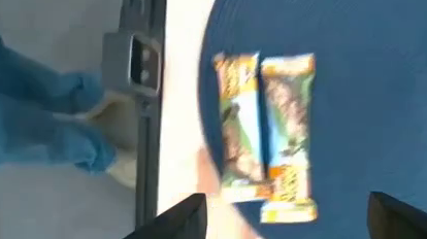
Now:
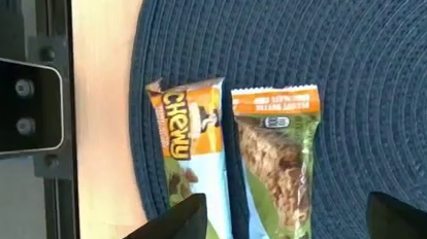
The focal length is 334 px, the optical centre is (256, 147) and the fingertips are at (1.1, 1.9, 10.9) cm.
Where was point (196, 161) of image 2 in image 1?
[241, 98]
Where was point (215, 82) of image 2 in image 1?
[255, 53]
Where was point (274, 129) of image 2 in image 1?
[287, 80]
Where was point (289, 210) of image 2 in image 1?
[294, 125]
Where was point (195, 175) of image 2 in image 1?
[240, 106]
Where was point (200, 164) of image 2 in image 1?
[243, 100]
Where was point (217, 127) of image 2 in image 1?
[254, 78]
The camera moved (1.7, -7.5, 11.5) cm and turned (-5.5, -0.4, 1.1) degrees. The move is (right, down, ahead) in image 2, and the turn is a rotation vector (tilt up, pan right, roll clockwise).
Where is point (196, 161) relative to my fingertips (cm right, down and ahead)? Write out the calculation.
Match in image 1: (241, 98)
Lens distortion: small
With the camera's turn undone = (241, 98) rotated by (5.5, 0.4, -1.1) degrees = (242, 65)
Shift in y = 65 - 161 = -96 px
Pixels from centre = 65 - 147 = -82 px
Depth = (focal length * move down - pixels from centre * move ahead) / shift = (334 * (-7.5) - (-82) * 11.5) / (-96) = (-2505 - (-943)) / (-96) = -1562 / (-96) = 16.3 cm
Right of the camera = (x - centre x) * depth / focal length = (196 - 256) * 16.3 / 334 = -2.9 cm
Down from the camera = (y - centre y) * depth / focal length = (161 - 147) * 16.3 / 334 = 0.7 cm
From the fingertips = (right, down, depth) - fingertips = (-2.9, 0.7, 16.3) - (1.1, 1.9, 10.9) = (-4.0, -1.2, 5.4) cm
Would the fingertips close on that exact spot? no
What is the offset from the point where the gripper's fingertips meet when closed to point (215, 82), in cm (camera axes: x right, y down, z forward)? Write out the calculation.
Match in image 1: (255, 53)
Lens distortion: small
With the camera's turn undone = (255, 53) rotated by (5.5, 0.4, -1.1) degrees = (255, 17)
Shift in y = 17 - 82 = -65 px
Pixels from centre = 17 - 147 = -130 px
Depth = (focal length * move down - pixels from centre * move ahead) / shift = (334 * (-7.5) - (-130) * 11.5) / (-65) = (-2505 - (-1495)) / (-65) = -1010 / (-65) = 15.5 cm
Right of the camera = (x - centre x) * depth / focal length = (215 - 256) * 15.5 / 334 = -1.9 cm
Down from the camera = (y - centre y) * depth / focal length = (82 - 147) * 15.5 / 334 = -3.0 cm
From the fingertips = (right, down, depth) - fingertips = (-1.9, -3.0, 15.5) - (1.1, 1.9, 10.9) = (-3.0, -4.9, 4.6) cm
Would the fingertips close on that exact spot? no
